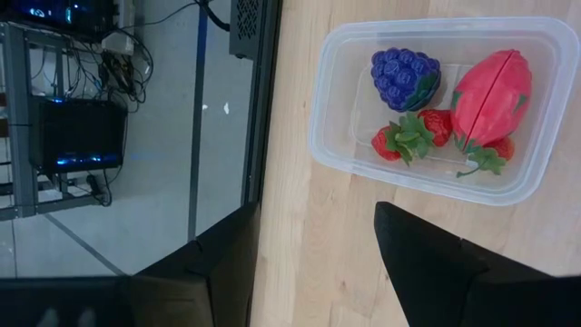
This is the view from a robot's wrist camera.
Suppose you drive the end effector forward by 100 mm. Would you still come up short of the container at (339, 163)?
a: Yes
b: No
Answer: a
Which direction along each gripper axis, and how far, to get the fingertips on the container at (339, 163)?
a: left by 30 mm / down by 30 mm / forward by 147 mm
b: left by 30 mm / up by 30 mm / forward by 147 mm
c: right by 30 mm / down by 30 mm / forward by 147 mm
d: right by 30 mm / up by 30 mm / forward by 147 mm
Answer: c
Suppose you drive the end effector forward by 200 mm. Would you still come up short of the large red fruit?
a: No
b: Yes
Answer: a
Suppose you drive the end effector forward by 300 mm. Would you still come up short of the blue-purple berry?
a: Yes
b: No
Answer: b
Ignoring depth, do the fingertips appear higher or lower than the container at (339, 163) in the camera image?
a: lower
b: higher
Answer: a
